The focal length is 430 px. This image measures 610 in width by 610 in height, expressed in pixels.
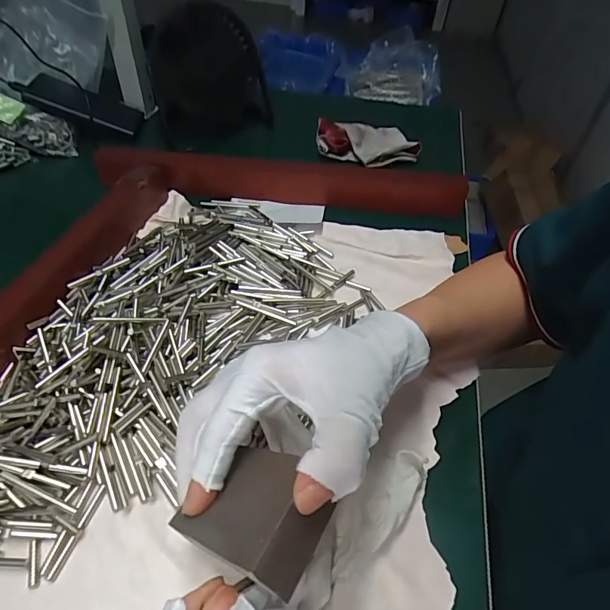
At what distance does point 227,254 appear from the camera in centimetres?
38.9

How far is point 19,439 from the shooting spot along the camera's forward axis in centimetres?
28.0

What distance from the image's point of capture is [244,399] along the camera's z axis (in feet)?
0.66

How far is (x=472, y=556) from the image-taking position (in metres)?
0.25

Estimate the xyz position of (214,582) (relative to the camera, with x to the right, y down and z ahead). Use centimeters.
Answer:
(-3.6, 11.2, 17.5)

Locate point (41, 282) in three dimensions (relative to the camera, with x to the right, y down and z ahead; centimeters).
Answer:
(-21.1, -1.8, 34.8)

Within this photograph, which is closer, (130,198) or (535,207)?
(130,198)

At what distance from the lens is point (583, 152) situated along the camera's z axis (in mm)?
1420

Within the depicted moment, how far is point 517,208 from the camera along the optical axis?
1533 mm

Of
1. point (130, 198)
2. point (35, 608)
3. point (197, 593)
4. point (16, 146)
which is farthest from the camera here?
point (16, 146)

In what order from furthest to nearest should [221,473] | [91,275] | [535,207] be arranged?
[535,207] → [91,275] → [221,473]

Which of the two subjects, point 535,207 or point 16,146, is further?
point 535,207

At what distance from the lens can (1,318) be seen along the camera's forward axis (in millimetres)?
315

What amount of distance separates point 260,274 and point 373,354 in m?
0.18

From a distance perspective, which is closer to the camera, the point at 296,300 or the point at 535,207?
the point at 296,300

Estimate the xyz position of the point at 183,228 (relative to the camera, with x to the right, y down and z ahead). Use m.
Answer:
(-0.114, -0.072, 0.408)

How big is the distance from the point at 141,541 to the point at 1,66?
547 mm

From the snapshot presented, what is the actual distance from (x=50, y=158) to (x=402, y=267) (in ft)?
1.43

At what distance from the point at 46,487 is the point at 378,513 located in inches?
7.98

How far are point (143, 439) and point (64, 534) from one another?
0.07 m

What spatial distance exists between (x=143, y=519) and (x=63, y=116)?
487 mm

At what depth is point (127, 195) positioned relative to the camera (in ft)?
1.42

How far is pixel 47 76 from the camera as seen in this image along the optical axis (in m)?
0.53
